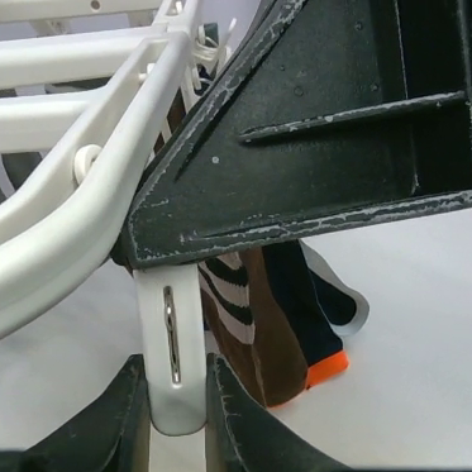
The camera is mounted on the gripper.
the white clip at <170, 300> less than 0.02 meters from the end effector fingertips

No

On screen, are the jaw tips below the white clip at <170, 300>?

Yes

